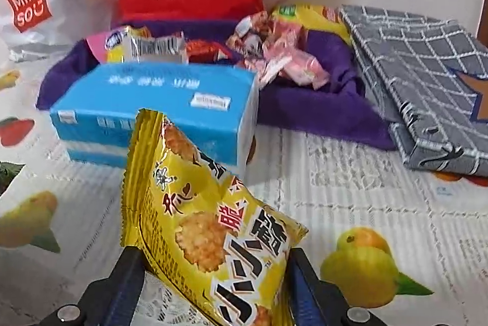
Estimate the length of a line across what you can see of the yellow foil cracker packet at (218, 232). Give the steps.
True span ≈ 4.5 cm
Edge pixels: (173, 289), (250, 193)
Apparent span = √((250 - 173)² + (289 - 193)²) = 123 px
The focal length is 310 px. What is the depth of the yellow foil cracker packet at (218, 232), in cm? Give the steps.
Distance = focal length · true span / apparent span = 310 · 4.5 / 123 = 11.3 cm
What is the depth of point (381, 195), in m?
0.215
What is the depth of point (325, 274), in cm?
17.3
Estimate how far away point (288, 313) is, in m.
0.103
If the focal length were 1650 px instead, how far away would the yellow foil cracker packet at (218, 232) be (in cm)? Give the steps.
Distance = focal length · true span / apparent span = 1650 · 4.5 / 123 = 60.4 cm
